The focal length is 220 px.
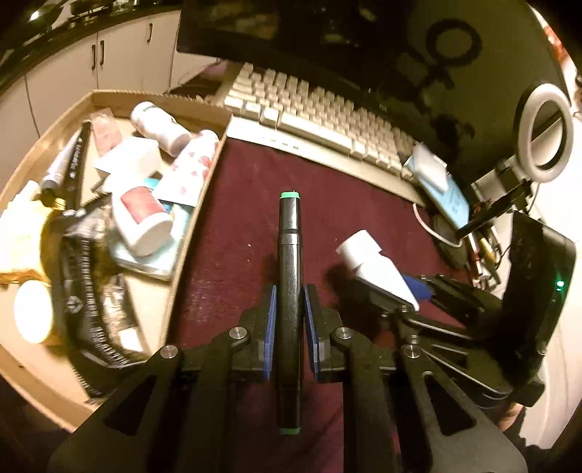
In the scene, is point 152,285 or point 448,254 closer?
point 152,285

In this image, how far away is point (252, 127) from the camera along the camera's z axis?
24.9cm

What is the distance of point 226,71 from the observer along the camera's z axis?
28.3cm

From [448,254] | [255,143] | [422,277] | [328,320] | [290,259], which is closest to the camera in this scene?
[328,320]

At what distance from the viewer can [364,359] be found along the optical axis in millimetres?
65

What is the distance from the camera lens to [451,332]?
103 mm

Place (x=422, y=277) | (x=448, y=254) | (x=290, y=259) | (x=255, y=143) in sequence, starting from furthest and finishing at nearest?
(x=448, y=254)
(x=255, y=143)
(x=422, y=277)
(x=290, y=259)

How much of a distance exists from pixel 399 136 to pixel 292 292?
14.96 inches

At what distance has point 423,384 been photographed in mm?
50

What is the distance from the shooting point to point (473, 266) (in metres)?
0.313

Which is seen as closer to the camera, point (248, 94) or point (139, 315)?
point (139, 315)

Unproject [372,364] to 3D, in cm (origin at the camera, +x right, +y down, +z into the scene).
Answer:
(2.7, 4.1, 6.2)

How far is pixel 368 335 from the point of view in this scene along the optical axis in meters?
0.187

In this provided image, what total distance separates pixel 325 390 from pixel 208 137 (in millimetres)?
241

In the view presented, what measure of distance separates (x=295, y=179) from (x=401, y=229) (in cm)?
16.0

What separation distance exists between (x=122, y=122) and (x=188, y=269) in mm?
207

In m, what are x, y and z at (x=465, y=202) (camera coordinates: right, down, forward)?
(0.369, -0.075, 0.355)

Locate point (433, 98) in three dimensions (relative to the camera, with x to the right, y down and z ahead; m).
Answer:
(0.254, -0.244, 0.274)

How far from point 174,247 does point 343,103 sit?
0.341 metres

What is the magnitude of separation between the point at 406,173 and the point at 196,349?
0.362m

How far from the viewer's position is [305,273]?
194 mm

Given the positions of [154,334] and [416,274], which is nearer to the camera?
[154,334]

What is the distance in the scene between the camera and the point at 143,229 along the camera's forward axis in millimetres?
107
